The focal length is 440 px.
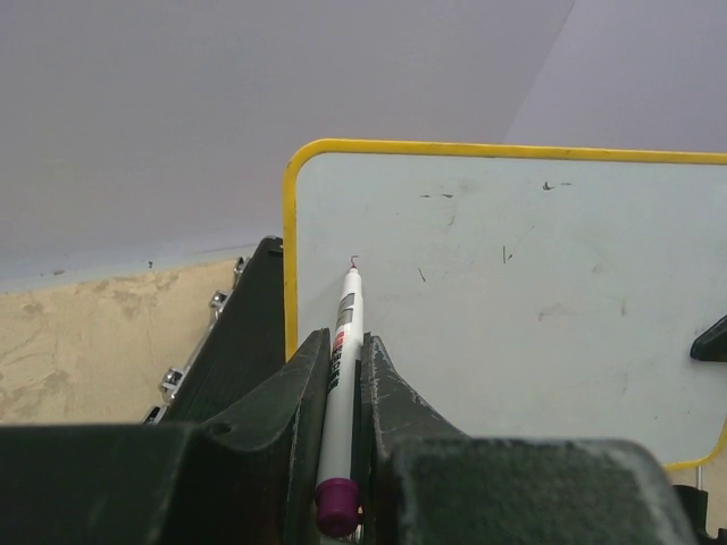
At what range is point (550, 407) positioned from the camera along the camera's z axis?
0.276 metres

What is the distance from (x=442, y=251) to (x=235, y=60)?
1.014ft

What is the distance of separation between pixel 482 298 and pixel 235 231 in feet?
1.247

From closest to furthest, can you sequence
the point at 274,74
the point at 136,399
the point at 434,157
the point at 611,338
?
the point at 434,157
the point at 611,338
the point at 136,399
the point at 274,74

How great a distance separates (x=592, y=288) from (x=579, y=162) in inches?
2.91

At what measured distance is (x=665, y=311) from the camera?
0.887 feet

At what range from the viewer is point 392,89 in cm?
55.8

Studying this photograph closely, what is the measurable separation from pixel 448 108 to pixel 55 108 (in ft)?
1.596

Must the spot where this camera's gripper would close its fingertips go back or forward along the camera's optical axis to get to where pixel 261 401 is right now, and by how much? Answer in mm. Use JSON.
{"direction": "back", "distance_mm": 61}

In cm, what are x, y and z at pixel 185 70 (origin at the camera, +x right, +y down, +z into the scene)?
(-16.5, -18.3, 39.1)

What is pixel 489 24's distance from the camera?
0.593 m

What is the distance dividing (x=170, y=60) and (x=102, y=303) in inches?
8.79

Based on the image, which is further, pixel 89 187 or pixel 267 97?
pixel 267 97

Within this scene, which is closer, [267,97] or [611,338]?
[611,338]

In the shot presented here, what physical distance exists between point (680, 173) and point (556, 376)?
0.135 meters

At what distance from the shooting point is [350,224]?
0.218 meters

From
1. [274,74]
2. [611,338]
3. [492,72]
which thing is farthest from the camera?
[492,72]

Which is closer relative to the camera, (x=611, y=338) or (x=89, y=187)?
(x=611, y=338)

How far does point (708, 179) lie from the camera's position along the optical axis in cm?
24.7

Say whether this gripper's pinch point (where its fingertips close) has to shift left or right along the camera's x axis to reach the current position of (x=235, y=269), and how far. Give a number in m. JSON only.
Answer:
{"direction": "left", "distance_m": 0.119}

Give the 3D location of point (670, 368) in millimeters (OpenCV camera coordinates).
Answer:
(195, 60, 285)

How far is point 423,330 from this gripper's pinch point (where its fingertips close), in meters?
0.102

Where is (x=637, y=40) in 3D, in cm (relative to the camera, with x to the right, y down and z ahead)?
(38.6, -34.1, 63.2)

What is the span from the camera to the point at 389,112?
22.82 inches

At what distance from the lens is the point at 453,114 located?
0.667 m

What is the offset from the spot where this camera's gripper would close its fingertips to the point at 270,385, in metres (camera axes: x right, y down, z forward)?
(-0.014, -0.001, -0.052)

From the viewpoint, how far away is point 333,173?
0.210 metres
